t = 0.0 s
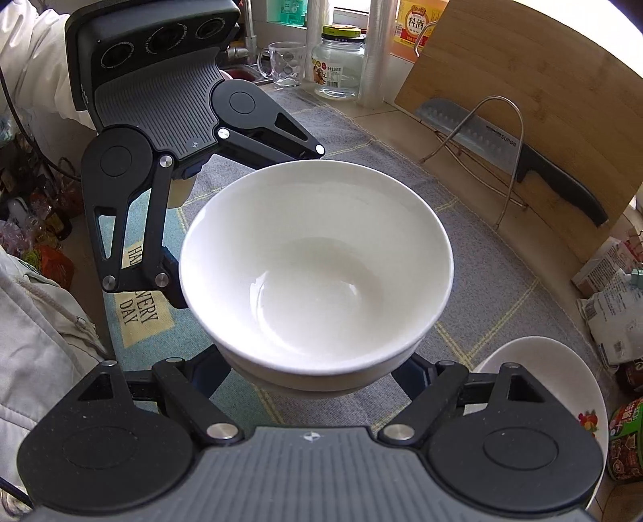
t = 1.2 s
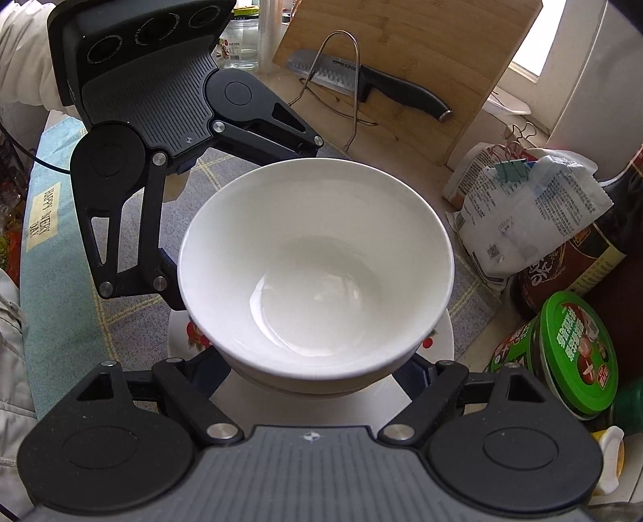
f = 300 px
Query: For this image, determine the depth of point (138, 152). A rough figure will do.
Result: 124 mm.
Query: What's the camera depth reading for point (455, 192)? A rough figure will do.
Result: 308 mm.
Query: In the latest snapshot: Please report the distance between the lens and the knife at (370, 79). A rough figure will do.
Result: 289 mm.
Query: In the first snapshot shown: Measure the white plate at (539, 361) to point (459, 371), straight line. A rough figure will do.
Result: 188 mm.
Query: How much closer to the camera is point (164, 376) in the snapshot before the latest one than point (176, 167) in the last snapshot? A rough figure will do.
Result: 61 mm.
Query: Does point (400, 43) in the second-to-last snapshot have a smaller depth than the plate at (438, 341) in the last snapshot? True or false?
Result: False.
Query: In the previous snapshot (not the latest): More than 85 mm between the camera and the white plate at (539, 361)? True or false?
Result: True.
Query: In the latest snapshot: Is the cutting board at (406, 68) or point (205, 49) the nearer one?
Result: Point (205, 49).
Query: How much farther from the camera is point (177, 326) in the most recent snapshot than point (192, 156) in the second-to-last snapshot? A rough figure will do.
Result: 30 mm.
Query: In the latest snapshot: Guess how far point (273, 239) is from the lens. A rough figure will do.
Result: 146 mm.
